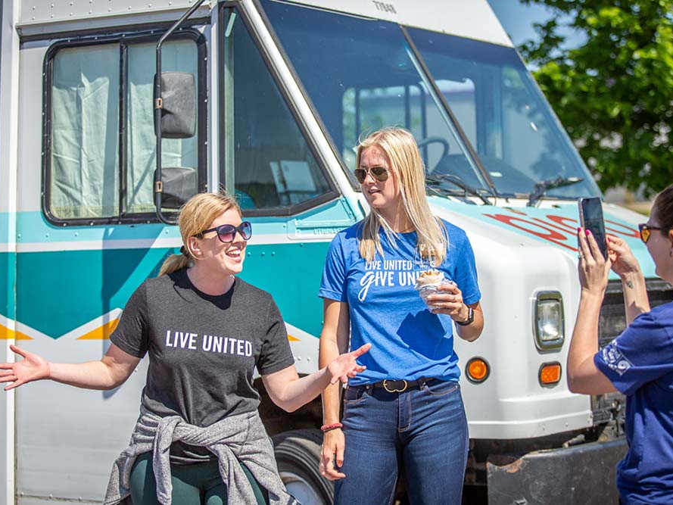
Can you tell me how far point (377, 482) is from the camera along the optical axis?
3171 millimetres

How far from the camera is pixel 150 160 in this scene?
183 inches

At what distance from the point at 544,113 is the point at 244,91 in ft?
6.76

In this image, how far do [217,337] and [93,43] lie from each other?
2214mm

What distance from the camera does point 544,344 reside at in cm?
399

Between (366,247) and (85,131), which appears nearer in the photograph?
(366,247)

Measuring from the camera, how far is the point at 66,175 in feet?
15.9

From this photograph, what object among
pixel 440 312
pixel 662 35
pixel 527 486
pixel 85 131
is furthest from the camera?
pixel 662 35

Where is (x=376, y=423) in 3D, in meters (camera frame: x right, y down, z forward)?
(0.13, 0.56, 3.17)

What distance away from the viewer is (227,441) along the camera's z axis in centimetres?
313

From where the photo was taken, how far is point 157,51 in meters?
4.21

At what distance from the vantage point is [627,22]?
25.3 ft

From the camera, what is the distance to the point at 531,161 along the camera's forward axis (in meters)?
5.39

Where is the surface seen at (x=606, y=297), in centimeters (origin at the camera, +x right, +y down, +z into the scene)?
(121, 20, 432)

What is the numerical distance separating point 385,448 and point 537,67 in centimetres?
632

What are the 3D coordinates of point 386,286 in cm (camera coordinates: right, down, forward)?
(17, 11, 324)

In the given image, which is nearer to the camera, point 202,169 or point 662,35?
point 202,169

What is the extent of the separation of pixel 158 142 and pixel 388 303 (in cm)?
148

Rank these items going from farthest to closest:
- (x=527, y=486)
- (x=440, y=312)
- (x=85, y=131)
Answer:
(x=85, y=131)
(x=527, y=486)
(x=440, y=312)

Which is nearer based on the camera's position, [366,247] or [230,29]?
[366,247]

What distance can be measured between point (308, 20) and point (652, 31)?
433 cm

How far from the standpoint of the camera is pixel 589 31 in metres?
8.25

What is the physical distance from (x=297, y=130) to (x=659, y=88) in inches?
170
